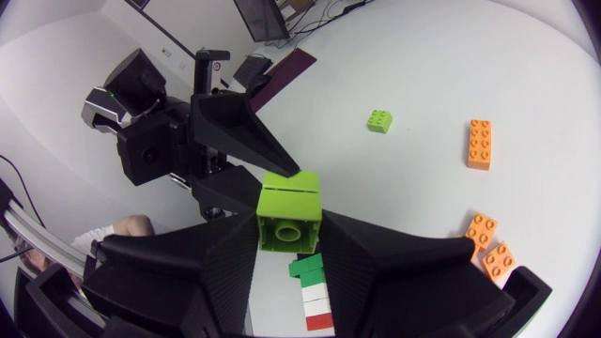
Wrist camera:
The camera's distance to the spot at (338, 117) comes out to 16.0 inches.
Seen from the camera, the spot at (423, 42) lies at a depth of 14.1 inches.
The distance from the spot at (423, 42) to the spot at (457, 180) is 13.2 inches.
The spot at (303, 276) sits 9.3 inches from the camera.
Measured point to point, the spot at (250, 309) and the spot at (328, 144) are 12.7 inches apart.
